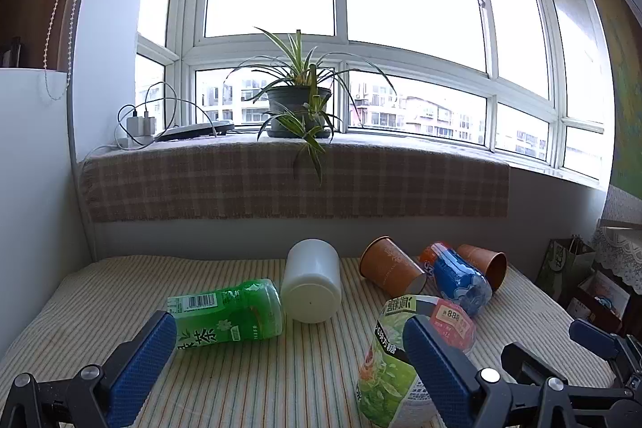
1. Would moving the gripper leftward in the image take it from the green bottle at pixel (245,311) toward the orange cup at pixel (384,264)?
No.
2. From the camera's view, would pushing the orange cup at pixel (384,264) on its left side make it slide toward the green bottle at pixel (245,311)?
No.
